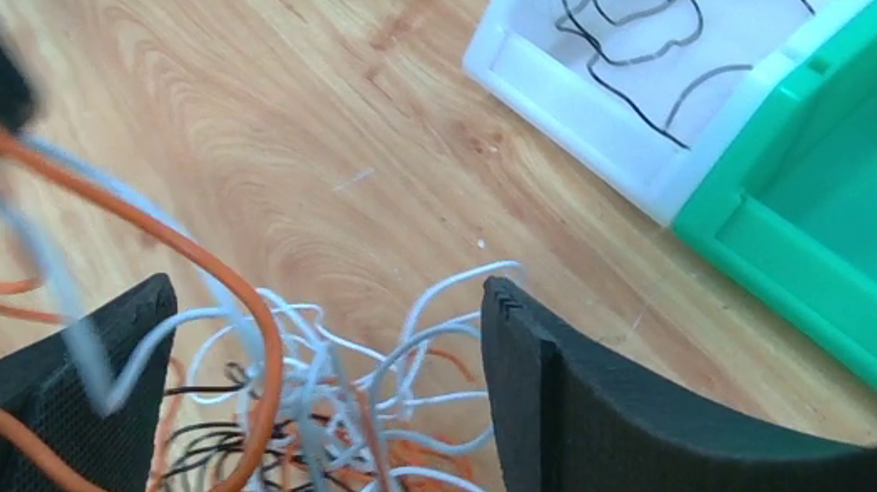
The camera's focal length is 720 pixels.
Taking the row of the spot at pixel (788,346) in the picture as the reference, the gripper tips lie above it.
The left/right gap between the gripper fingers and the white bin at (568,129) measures 0.095 meters right.
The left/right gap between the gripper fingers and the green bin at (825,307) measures 0.168 meters right.
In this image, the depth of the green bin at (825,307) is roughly 0.248 meters.
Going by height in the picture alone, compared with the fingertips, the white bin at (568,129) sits higher.
